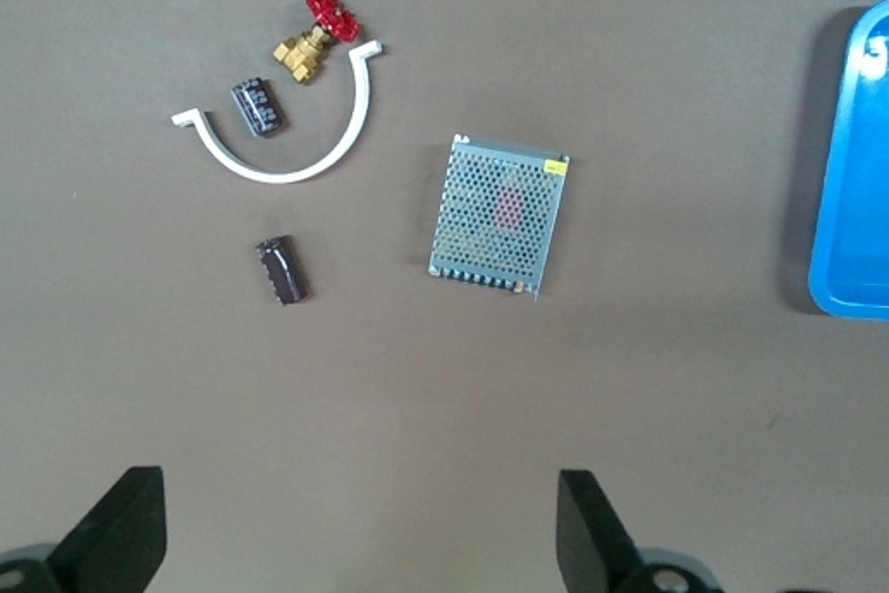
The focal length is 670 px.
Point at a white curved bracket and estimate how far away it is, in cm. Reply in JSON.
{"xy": [196, 119], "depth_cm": 59.9}
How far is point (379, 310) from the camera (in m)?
0.641
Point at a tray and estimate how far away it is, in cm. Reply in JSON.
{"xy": [881, 243], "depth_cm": 58.5}
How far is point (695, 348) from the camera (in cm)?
62.0
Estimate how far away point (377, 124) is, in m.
0.607
